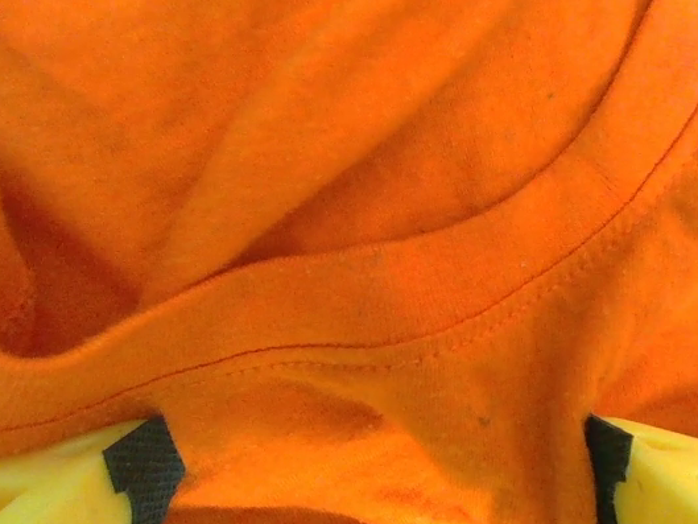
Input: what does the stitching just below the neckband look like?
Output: it's a dashed-looking line of small stitches that follows the curve of the band.
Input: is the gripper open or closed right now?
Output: it's open
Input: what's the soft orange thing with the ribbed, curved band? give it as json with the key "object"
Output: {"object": "t-shirt"}
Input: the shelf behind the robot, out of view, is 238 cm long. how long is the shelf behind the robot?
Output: 238 cm
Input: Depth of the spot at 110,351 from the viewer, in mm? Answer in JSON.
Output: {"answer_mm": 83}
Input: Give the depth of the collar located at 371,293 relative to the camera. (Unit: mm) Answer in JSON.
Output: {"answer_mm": 96}
